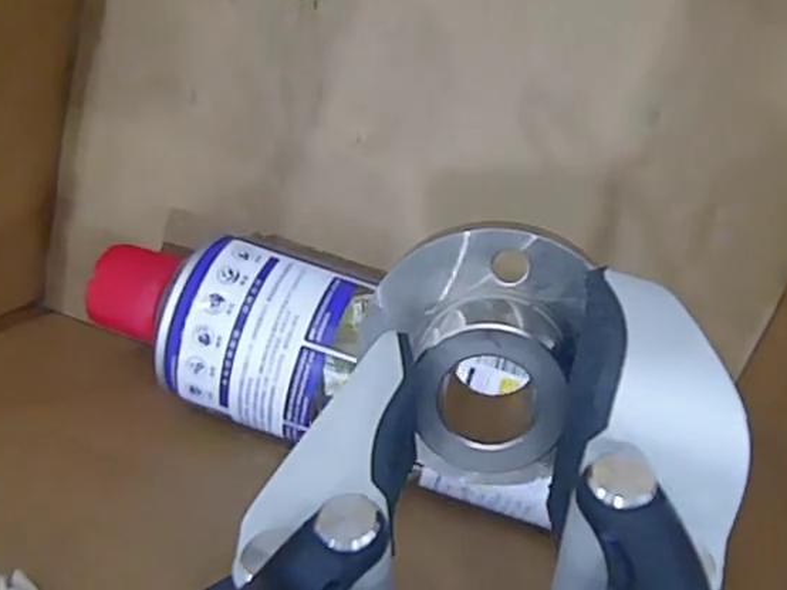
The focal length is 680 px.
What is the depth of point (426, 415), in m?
0.13
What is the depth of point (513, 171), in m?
0.25
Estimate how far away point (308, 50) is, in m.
0.25
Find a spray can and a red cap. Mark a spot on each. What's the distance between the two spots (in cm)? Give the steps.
Spray can: at (250, 329), depth ≈ 21.6 cm
Red cap: at (131, 276), depth ≈ 23.3 cm
Offset across the image ≈ 5.1 cm
Depth offset = 23.3 - 21.6 = 1.7 cm
Total distance = √(offset across the image² + depth offset²) = √(5.1² + 1.7²) = 5.4 cm
